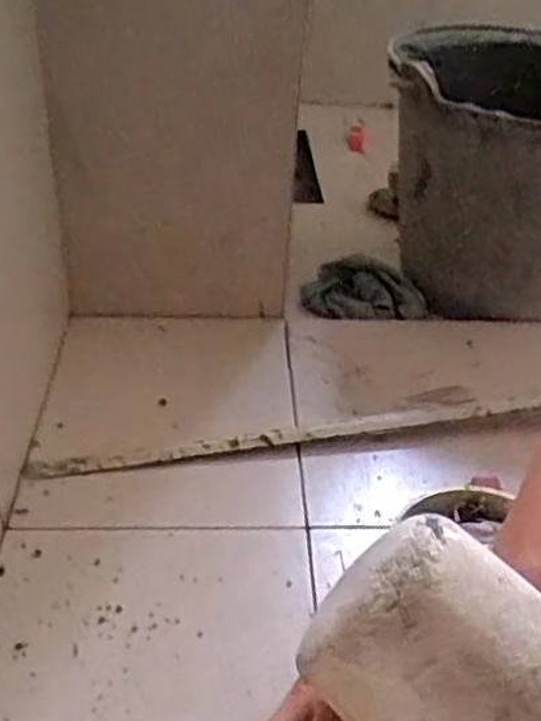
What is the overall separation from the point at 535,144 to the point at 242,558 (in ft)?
1.473

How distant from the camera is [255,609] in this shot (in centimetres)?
53.2

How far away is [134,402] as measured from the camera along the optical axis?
0.706 m

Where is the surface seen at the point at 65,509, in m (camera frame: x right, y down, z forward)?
(-0.159, 0.116, 0.602)

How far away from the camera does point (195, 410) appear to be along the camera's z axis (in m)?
0.708

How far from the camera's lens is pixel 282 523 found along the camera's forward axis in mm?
601

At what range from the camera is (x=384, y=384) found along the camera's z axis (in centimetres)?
75.4

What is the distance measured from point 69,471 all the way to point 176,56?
366 millimetres

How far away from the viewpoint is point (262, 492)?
62.6 centimetres

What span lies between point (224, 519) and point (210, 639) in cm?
10.8

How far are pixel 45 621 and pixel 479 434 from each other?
0.384 meters

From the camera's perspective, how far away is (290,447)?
2.176 ft

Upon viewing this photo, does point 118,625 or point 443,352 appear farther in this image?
point 443,352

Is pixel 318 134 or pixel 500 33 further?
pixel 318 134

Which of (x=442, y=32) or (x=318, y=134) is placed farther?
(x=318, y=134)

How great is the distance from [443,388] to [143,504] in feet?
1.009

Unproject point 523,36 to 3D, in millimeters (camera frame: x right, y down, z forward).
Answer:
(301, -386, 944)

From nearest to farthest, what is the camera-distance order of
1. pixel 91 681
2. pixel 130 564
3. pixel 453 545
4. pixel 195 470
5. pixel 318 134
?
pixel 453 545
pixel 91 681
pixel 130 564
pixel 195 470
pixel 318 134

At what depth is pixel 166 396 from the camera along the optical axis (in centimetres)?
71.8

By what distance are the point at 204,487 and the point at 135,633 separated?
0.462 feet

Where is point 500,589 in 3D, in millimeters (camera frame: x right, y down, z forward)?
(66, 66, 224)

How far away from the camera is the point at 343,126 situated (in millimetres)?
1378

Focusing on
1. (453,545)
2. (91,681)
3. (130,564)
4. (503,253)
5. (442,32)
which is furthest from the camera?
(442,32)
